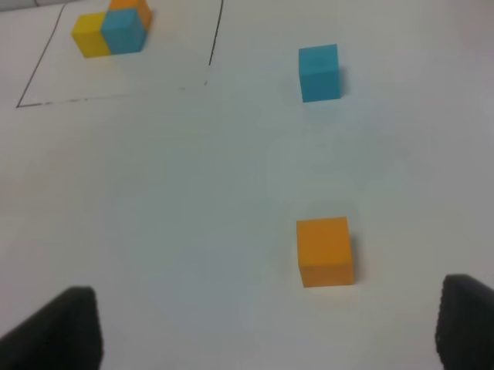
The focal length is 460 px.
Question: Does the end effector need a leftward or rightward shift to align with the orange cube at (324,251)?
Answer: Right, as far as I can tell.

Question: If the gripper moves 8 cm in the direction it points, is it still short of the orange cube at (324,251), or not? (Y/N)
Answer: Y

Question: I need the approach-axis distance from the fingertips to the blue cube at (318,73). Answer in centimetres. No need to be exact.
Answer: Approx. 38 cm.

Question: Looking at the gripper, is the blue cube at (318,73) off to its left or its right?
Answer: Should be right.

